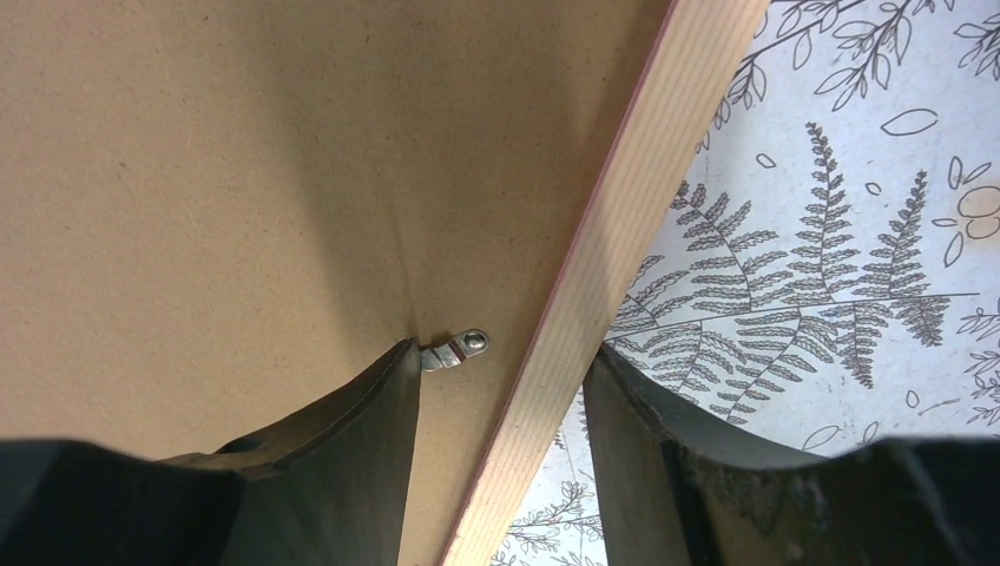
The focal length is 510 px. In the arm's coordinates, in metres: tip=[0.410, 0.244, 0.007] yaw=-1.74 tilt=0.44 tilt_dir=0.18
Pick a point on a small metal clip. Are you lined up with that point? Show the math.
Small metal clip: pixel (467, 344)
Spot straight below the gripper: (502, 351)
Gap right in the image ~ -0.010 m
Gap up in the image ~ 0.003 m
Image right, in the arm's axes = (cos(yaw), sin(yaw)) = (cos(-1.74), sin(-1.74)) = (-0.168, -0.986)
Image up, in the arm's axes = (-sin(yaw), cos(yaw)) = (0.986, -0.168)
Move = gap right * image right + gap up * image up = -0.010 * (-0.168, -0.986) + 0.003 * (0.986, -0.168) = (0.005, 0.009) m
New position = tip + move = (0.410, 0.244) + (0.005, 0.009) = (0.415, 0.253) m
Distance to move = sqrt(0.005**2 + 0.009**2) = 0.010 m
Lined up (within 0.02 m)? 0.010 < 0.02, so yes
